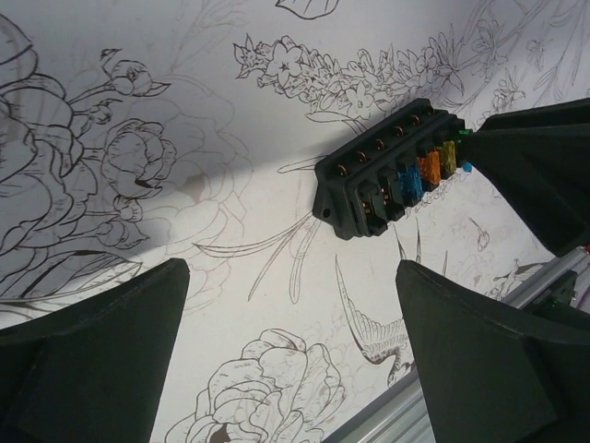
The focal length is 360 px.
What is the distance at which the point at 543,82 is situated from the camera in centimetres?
32.5

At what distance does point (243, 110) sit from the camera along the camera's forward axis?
0.549 ft

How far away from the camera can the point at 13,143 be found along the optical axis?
0.123 meters

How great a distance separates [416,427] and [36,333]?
0.393 m

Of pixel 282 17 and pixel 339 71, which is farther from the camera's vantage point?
pixel 339 71

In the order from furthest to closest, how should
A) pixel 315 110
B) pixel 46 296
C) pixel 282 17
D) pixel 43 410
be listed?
pixel 315 110 > pixel 282 17 > pixel 46 296 > pixel 43 410

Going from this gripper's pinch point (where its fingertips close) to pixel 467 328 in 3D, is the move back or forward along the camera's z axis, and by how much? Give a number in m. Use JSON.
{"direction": "back", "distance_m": 0.060}

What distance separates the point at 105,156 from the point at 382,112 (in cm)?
15.5

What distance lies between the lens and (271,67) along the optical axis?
0.169 m

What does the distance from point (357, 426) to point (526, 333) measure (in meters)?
0.279

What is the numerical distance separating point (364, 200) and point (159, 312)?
0.377ft

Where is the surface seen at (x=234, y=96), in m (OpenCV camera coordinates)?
(-0.028, -0.057, 0.163)

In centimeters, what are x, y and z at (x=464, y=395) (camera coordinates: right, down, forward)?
(4.3, 4.4, 9.2)

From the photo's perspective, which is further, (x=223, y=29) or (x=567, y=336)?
(x=223, y=29)

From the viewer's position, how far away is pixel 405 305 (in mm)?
139

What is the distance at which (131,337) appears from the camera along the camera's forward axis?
0.324 feet

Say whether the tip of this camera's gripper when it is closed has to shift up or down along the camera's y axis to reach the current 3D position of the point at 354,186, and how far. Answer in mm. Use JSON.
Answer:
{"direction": "up", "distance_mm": 36}

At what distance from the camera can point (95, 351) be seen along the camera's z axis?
0.267 ft

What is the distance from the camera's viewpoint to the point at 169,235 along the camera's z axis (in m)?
0.164

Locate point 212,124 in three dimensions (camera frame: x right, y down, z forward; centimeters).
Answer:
(-3.7, -4.4, 16.1)

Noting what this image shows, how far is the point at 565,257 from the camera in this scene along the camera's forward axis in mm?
507

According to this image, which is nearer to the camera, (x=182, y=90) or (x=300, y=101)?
(x=182, y=90)

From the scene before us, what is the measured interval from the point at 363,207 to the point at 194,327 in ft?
0.355

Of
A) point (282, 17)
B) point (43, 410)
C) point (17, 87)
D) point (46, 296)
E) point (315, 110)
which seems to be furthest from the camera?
point (315, 110)

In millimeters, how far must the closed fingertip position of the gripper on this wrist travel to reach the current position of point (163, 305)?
48

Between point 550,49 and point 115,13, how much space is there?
35.5cm

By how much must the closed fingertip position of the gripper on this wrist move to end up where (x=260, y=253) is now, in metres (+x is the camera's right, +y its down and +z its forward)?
(-0.013, -0.001, 0.046)
